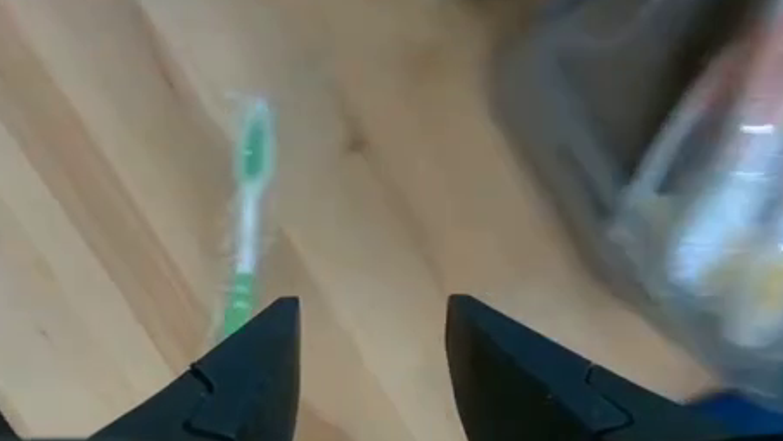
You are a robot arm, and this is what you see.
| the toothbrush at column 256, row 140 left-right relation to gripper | Left. |
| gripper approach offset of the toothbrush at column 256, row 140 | 11.9 centimetres. |
